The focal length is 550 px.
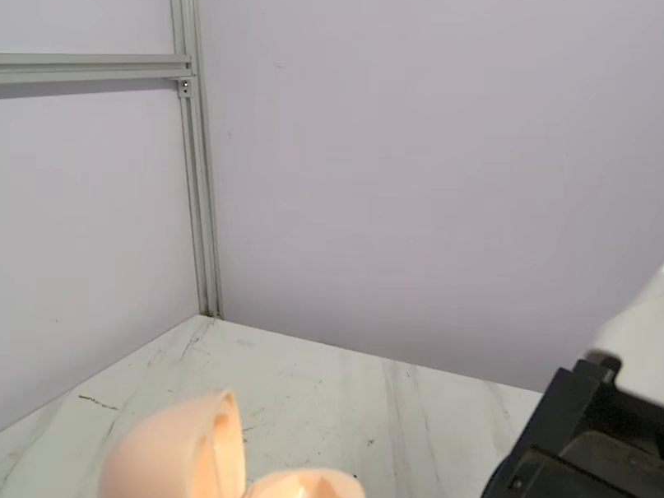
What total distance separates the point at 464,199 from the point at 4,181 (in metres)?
0.59

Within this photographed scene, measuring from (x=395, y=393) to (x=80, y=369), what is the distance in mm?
448

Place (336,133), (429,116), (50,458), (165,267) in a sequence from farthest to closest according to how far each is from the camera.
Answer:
1. (165,267)
2. (336,133)
3. (429,116)
4. (50,458)

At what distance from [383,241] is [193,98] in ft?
1.24

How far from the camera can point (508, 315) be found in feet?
2.64

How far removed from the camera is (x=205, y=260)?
993 mm

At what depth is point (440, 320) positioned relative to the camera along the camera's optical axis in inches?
33.58

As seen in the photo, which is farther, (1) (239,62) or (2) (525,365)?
(1) (239,62)

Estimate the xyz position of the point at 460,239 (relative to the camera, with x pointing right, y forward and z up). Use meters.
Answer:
(0.182, 0.806, 0.009)

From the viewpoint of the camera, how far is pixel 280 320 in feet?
3.23

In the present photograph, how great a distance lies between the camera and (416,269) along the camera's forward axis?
84.6 centimetres

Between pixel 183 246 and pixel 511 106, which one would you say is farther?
pixel 183 246

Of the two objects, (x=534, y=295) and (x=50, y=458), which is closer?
(x=50, y=458)

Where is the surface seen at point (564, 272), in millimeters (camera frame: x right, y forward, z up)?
(311, 757, -32)

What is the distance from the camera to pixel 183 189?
3.091 ft

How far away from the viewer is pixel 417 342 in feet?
2.88

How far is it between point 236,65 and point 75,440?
563mm

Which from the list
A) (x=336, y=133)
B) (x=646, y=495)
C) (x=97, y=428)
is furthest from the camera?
(x=336, y=133)

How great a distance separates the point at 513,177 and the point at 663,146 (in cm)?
16.9

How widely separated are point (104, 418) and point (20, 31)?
43.9 centimetres

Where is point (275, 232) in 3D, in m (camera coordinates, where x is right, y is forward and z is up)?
(-0.099, 0.939, 0.023)

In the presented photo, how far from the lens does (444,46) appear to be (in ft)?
2.45

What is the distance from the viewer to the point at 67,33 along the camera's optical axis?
0.70m
